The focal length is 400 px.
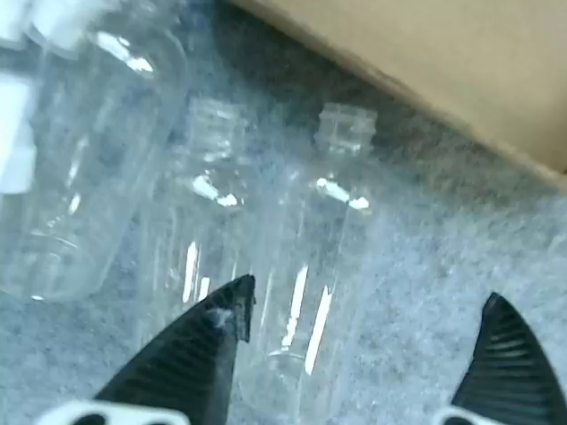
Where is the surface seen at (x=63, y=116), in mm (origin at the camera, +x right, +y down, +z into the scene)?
(-81, -35, 152)

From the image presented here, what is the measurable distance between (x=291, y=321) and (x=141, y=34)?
0.12 metres

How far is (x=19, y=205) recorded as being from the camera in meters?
0.16

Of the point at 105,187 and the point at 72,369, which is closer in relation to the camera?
the point at 105,187

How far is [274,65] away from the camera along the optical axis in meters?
0.14

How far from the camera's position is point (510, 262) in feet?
0.52

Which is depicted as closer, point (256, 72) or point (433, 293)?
point (256, 72)

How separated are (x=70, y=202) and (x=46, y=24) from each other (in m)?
0.07

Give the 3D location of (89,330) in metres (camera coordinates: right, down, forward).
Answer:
(-0.085, 0.052, 0.179)

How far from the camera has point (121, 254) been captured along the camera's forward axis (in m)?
0.17

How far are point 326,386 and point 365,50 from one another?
5.58 inches

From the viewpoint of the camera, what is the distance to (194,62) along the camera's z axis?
0.14 metres

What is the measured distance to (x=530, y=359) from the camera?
0.272 ft

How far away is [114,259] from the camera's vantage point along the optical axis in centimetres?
16.8

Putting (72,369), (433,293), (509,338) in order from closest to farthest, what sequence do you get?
(509,338) < (433,293) < (72,369)

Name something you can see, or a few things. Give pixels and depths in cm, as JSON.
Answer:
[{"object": "box", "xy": [473, 61], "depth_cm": 13.8}]

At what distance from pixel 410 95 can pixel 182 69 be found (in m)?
0.08

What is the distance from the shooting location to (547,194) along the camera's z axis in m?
0.15
